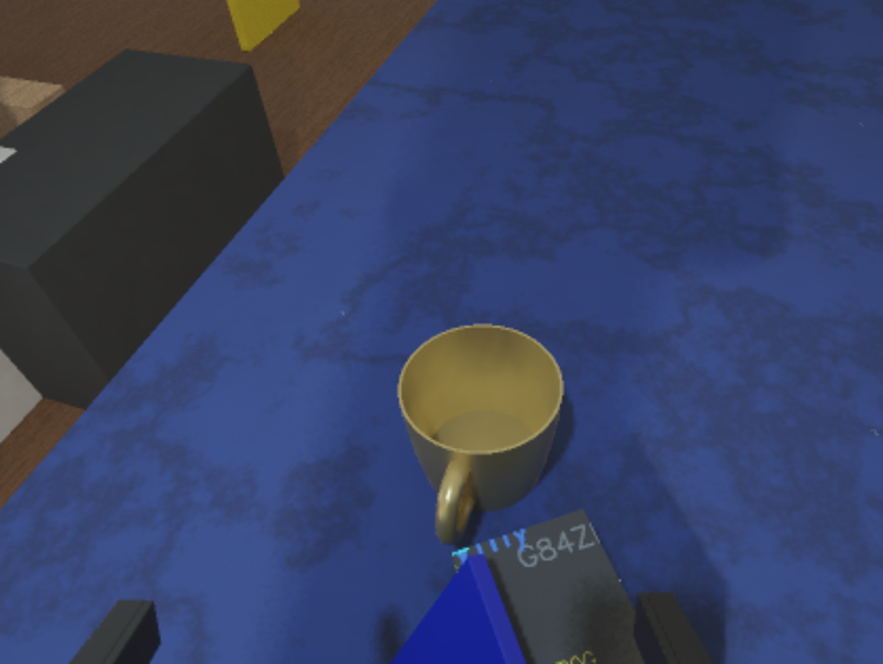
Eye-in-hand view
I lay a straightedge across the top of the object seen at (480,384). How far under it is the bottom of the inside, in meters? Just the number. 0.06
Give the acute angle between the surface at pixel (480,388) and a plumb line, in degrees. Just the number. 8
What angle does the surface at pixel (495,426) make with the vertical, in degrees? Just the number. 90
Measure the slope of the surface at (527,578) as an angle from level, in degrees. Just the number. 0
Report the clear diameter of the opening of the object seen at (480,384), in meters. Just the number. 0.08
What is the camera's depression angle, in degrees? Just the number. 47
